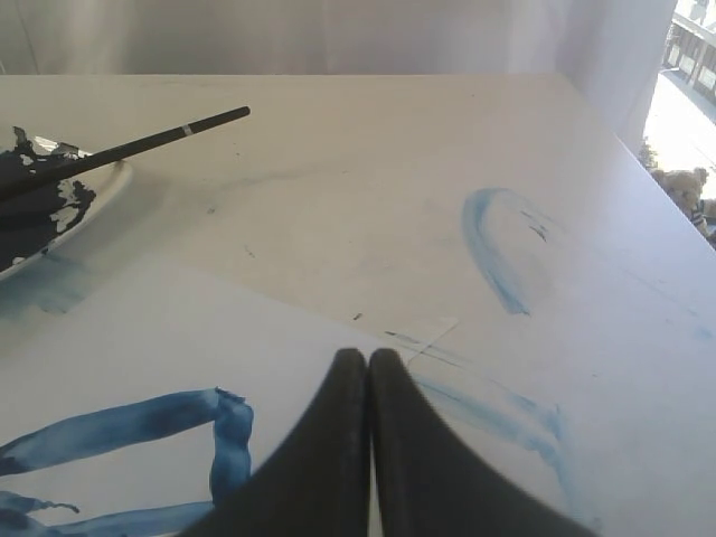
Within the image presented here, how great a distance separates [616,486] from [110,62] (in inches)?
30.45

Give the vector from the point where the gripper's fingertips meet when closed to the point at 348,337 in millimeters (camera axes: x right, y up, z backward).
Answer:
(-7, -24, -220)

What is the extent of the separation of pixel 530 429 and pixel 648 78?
23.78 inches

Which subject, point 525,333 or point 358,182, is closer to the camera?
point 525,333

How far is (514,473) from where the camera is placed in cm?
26.9

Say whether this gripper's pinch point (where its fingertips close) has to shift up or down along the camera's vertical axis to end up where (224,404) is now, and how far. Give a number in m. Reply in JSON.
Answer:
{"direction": "down", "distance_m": 0.053}

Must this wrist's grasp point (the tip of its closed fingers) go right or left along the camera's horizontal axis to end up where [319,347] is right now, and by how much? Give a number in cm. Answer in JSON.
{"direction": "left", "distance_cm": 2.4}

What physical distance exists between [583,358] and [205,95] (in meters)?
0.514

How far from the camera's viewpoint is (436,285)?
1.242 ft

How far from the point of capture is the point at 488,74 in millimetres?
720

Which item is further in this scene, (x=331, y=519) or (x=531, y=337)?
(x=531, y=337)

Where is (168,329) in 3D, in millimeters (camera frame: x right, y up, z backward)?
(-117, -53, -344)

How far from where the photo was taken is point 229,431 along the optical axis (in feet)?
0.936

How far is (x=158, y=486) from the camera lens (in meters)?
0.261

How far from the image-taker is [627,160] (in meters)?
0.531

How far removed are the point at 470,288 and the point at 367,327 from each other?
8.1cm

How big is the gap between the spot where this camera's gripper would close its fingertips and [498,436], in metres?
0.191

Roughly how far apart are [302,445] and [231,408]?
0.228 meters

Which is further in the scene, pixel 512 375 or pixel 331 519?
pixel 512 375

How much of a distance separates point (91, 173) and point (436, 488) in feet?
1.578

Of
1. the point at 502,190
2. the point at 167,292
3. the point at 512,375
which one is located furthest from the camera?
the point at 502,190

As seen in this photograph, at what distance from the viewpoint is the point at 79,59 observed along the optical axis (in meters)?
0.766

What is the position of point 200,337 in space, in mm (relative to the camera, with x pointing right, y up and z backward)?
(-96, -57, -339)

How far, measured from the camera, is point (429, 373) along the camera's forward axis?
318 millimetres

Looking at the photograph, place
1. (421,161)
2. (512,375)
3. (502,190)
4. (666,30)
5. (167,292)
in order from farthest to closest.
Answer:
1. (666,30)
2. (421,161)
3. (502,190)
4. (167,292)
5. (512,375)

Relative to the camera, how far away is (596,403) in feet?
0.993

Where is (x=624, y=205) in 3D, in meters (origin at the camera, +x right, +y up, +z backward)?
(0.224, 0.032, -0.466)
